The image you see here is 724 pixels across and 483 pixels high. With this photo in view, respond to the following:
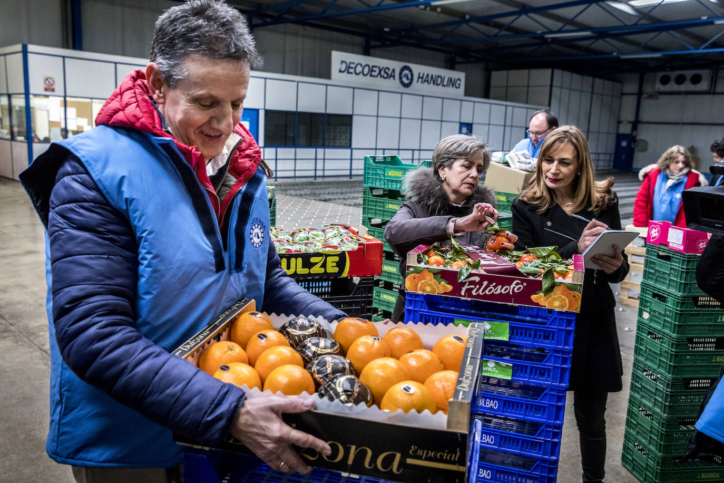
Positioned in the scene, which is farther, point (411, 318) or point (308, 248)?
point (308, 248)

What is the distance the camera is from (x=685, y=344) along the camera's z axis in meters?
2.78

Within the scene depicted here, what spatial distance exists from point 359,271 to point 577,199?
121cm

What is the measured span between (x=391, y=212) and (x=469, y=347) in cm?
335

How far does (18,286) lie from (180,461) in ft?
18.5

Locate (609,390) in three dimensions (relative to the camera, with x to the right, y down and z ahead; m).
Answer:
(1.15, 0.70, 2.59)

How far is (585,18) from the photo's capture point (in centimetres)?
1888

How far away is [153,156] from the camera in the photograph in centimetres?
123

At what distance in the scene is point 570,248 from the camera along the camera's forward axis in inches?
106

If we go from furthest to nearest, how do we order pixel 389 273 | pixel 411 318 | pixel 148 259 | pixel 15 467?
pixel 389 273 > pixel 15 467 > pixel 411 318 > pixel 148 259

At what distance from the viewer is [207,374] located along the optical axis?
108 centimetres

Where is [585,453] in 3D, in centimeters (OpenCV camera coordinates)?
(110, 105, 275)

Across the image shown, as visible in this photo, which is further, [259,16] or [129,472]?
[259,16]

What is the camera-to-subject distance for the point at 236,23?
4.09 feet

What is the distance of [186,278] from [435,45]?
2452 centimetres

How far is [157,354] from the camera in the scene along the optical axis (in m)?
1.08

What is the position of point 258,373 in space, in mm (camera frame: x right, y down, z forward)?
(-228, 291, 1233)

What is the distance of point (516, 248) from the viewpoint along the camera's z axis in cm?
288

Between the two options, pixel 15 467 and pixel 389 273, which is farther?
pixel 389 273

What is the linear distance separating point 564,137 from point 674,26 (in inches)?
663

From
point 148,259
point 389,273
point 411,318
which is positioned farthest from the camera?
point 389,273

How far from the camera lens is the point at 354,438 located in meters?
1.03

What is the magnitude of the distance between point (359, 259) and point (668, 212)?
15.8ft
